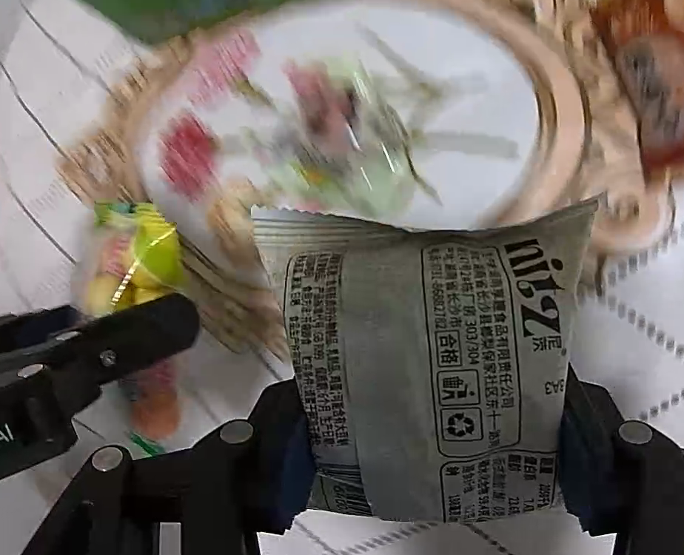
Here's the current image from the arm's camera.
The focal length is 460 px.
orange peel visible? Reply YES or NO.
NO
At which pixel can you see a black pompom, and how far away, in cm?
no black pompom in view
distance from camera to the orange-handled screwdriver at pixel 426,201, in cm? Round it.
no orange-handled screwdriver in view
Where in the image can you see a pale green snack packet?
349,154
Give the 3D distance separating the spot at 525,331 and the spot at 250,18. Measure in cm. Round it.
approx. 23 cm
